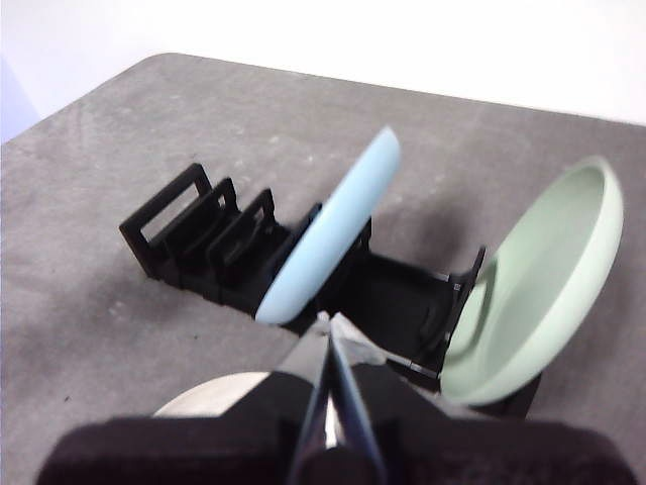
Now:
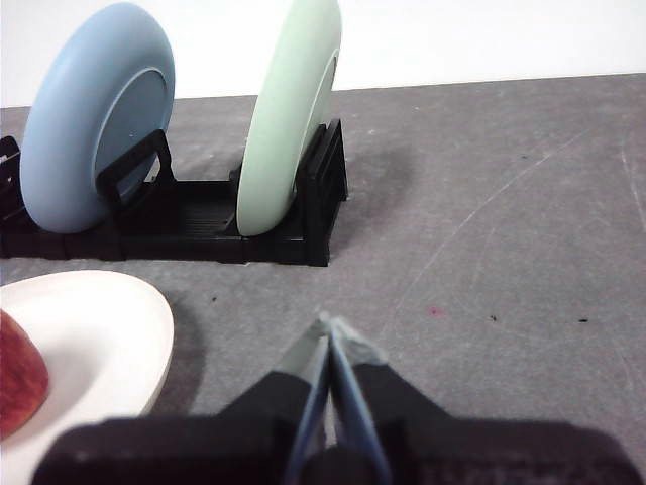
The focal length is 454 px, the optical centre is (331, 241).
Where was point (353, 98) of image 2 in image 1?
[568, 133]
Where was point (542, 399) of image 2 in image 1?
out of view
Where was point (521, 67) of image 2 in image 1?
out of view
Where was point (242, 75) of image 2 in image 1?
[442, 74]
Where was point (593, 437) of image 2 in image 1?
on the gripper
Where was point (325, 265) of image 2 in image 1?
hidden
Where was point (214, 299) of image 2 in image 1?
hidden
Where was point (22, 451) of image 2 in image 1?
out of view
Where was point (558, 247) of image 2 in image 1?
out of view
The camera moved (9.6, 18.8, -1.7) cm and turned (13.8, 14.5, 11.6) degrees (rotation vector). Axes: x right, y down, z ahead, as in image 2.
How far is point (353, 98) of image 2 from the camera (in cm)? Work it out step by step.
Match in image 1: (568, 133)
Lens distortion: small
Corrected for the turn = (568, 133) rotated by (-13.8, -14.5, -11.6) degrees = (419, 219)
Disparity in y = 219 - 98 = 121 px
Pixels from centre = 219 - 241 = -22 px
Depth = (focal length * move down - pixels from centre * move ahead) / disparity = (454 * 18.8 - (-22) * (-1.7)) / 121 = (8535.2 - 37.4) / 121 = 8497.8 / 121 = 70.2 cm
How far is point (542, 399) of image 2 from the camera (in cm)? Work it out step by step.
Match in image 1: out of view, so can't triangulate
Depth: about 24.1 cm
